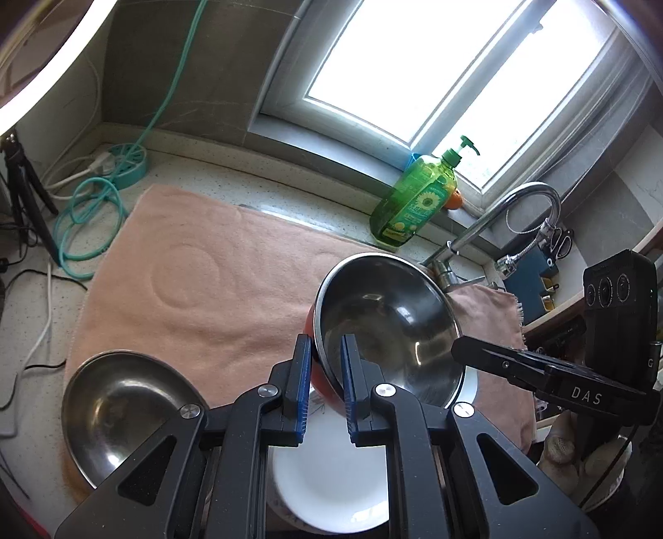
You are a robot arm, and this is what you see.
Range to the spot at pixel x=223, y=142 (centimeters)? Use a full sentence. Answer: Along the camera's viewing axis, the spot at pixel x=223, y=142 is 42 centimeters out.
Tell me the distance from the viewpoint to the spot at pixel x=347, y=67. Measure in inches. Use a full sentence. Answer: The distance from the camera to the spot at pixel x=347, y=67 is 17 inches.
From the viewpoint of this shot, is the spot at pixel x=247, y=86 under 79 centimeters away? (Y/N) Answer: Y
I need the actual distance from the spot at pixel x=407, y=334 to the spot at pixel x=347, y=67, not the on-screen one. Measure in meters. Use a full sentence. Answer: distance from the spot at pixel x=407, y=334 to the spot at pixel x=347, y=67 is roughly 0.56 meters
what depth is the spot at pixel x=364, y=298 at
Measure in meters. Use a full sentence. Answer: Looking through the camera, the spot at pixel x=364, y=298 is about 0.18 meters away.
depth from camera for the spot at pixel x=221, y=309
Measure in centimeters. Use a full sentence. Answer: Relative to the camera, the spot at pixel x=221, y=309 sits at a depth of 28 centimeters.
